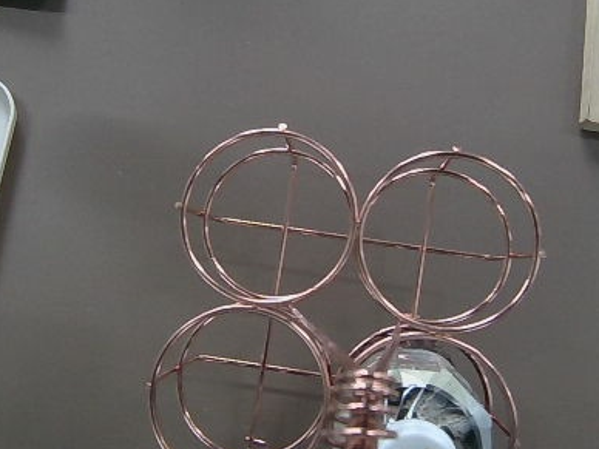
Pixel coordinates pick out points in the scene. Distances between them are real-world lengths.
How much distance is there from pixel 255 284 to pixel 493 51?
25.1cm

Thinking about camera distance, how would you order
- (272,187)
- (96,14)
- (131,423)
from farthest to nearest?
(96,14) → (272,187) → (131,423)

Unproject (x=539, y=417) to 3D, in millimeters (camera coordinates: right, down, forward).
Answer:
(157, 126, 478)

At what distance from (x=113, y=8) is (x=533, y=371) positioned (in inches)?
16.07

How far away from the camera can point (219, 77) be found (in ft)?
1.768

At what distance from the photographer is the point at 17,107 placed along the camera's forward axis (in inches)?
21.05

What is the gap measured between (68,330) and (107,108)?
165 mm

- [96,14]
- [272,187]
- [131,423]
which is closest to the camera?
[131,423]

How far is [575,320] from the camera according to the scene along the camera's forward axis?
49.3 cm

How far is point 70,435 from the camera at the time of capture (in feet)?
1.570

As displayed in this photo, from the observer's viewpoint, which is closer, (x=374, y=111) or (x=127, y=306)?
(x=127, y=306)

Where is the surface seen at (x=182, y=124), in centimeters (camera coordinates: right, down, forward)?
(-8.7, -7.5, 53.0)

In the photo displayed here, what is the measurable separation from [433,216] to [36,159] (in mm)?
292

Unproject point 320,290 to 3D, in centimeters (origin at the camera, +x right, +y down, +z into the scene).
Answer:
(1.4, 4.6, 49.9)

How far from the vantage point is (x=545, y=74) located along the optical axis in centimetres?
53.6

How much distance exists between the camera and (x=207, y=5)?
1.817ft

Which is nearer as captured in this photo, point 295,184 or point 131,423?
point 131,423

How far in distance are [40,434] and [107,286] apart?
105 millimetres

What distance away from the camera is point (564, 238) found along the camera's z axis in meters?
0.506

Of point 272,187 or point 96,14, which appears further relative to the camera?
point 96,14

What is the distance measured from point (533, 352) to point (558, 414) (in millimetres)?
42

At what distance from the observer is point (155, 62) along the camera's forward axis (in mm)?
543

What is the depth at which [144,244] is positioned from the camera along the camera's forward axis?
509mm
